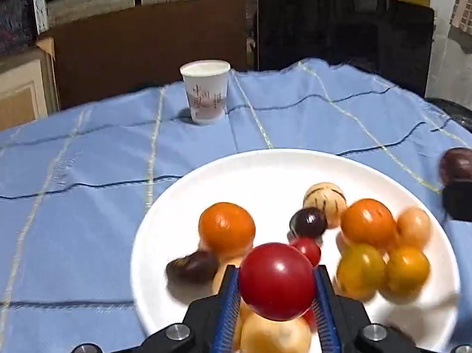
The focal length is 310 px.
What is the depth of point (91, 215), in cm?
28.5
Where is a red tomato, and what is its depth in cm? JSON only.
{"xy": [276, 288], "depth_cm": 10.2}
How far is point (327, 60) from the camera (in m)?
1.27
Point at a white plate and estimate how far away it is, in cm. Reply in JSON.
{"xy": [179, 230], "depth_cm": 25.1}
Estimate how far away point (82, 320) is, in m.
0.20
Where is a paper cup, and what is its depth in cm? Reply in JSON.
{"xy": [206, 89], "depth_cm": 40.4}
